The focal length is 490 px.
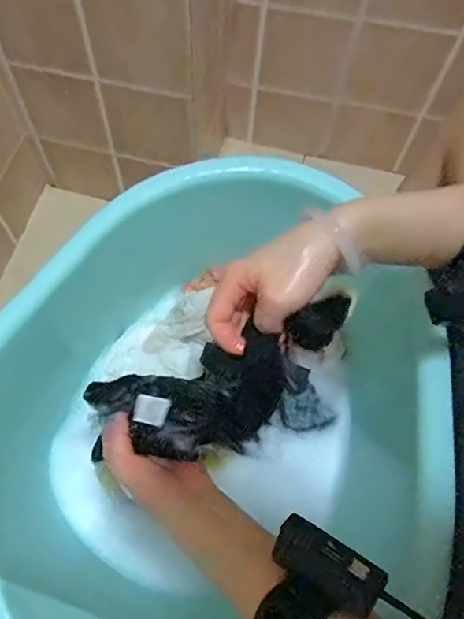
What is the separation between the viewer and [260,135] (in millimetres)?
1056

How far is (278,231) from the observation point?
0.629 metres

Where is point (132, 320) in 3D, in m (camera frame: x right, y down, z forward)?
(-0.142, 0.017, 0.685)

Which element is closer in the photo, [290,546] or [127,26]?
[290,546]

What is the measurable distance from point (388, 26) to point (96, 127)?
1.545ft

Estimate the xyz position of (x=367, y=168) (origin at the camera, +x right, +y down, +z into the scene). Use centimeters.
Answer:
(26.9, -28.1, 106.1)

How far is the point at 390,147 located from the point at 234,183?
539mm

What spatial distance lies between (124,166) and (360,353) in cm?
53.7

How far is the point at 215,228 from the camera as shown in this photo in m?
0.634

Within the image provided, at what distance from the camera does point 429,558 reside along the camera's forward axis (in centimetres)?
41.4

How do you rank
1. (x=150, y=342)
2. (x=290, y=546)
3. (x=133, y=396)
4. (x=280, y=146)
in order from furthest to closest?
(x=280, y=146), (x=150, y=342), (x=133, y=396), (x=290, y=546)

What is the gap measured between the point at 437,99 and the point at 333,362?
1.697 feet

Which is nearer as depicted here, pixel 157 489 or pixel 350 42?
pixel 157 489

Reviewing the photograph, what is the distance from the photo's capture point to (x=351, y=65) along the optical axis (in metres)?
0.875

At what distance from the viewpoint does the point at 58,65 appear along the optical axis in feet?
2.382

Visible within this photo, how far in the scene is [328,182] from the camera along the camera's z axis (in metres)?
0.586

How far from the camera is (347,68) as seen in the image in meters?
0.882

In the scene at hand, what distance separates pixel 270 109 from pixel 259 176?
47.6cm

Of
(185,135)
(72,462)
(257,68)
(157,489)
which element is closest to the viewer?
(157,489)

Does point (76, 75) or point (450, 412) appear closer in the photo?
point (450, 412)

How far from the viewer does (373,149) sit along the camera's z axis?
1020 mm

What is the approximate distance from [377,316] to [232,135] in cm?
60.6

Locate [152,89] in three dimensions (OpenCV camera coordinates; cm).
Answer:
(-11.9, -31.6, 73.1)
